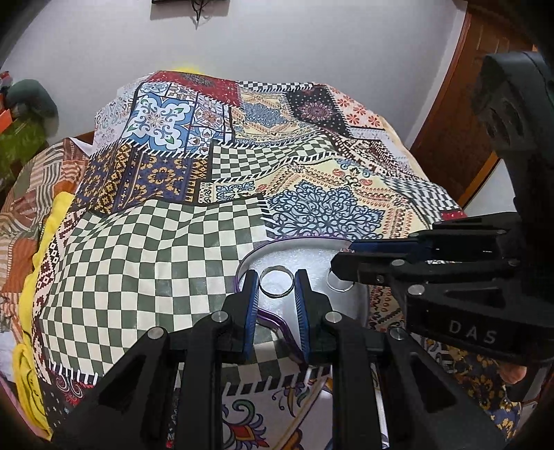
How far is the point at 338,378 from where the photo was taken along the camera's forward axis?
50 mm

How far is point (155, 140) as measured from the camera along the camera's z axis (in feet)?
0.935

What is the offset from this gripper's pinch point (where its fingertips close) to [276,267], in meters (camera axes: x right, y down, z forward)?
(-0.001, -0.001, 0.028)

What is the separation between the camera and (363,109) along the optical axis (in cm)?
54.5

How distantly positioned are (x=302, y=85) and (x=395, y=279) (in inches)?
26.47

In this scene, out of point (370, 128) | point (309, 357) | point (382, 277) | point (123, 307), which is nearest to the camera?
point (309, 357)

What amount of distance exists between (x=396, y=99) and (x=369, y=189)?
5.799 ft

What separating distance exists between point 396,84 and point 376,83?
22.5 cm

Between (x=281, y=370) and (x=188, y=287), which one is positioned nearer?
(x=281, y=370)

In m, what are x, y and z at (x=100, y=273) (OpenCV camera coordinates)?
(-0.148, 0.043, 0.127)

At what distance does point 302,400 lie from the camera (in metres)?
0.111

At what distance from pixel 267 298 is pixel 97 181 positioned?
0.304m

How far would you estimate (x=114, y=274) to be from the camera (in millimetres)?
131

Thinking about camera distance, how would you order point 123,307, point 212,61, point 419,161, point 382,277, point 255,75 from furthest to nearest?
1. point 419,161
2. point 255,75
3. point 212,61
4. point 123,307
5. point 382,277

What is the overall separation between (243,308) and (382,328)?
4.68 inches

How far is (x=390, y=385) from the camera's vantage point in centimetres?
4.3

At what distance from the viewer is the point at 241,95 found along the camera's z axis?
50.0 centimetres

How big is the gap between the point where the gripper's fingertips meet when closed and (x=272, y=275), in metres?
0.025

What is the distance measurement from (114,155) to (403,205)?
0.394m

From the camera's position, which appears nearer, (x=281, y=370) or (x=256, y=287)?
(x=256, y=287)

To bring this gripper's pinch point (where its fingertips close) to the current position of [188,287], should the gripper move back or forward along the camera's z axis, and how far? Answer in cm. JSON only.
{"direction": "forward", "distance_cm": 2.3}

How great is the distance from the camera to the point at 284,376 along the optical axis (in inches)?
4.89

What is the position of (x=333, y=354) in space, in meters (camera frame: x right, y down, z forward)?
(0.020, 0.048, 0.064)

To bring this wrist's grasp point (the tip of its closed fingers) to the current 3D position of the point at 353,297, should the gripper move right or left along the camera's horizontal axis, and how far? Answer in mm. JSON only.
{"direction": "right", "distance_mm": 56}

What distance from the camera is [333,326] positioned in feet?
0.238

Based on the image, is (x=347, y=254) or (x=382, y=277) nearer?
(x=382, y=277)

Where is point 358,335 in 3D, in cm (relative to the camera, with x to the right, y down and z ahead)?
(3.0, 4.1, 6.6)
